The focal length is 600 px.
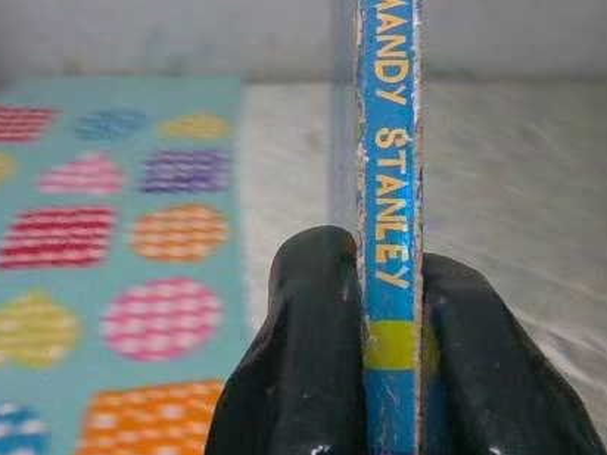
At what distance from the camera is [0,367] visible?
0.61 m

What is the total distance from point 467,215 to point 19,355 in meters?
0.58

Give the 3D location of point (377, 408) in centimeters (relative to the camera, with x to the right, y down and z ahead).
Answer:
(0.8, 2.0, 6.7)

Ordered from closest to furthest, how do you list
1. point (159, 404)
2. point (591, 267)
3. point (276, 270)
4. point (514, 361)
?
point (514, 361), point (276, 270), point (159, 404), point (591, 267)

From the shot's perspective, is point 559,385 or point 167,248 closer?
point 559,385

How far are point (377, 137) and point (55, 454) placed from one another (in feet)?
1.79

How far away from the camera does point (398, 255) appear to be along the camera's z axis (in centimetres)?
7.0

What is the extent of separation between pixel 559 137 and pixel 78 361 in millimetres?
878

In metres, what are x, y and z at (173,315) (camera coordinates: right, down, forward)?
(-0.142, 0.097, 0.670)

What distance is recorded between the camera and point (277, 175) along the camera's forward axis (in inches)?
36.39

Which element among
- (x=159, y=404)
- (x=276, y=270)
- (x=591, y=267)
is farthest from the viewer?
(x=591, y=267)

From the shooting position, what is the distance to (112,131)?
101.9cm

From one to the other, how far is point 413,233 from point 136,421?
0.54m

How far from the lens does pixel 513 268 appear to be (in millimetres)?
737

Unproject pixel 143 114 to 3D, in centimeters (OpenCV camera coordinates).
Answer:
(-28.2, -20.1, 108.4)

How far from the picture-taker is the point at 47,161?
3.065 ft

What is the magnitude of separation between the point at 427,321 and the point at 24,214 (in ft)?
2.77

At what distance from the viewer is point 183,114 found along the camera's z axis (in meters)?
1.09

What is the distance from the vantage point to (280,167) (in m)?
0.95

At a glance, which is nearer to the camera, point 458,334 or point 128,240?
point 458,334

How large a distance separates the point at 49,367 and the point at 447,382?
617mm

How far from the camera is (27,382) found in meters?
0.59

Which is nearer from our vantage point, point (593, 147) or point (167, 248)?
point (167, 248)
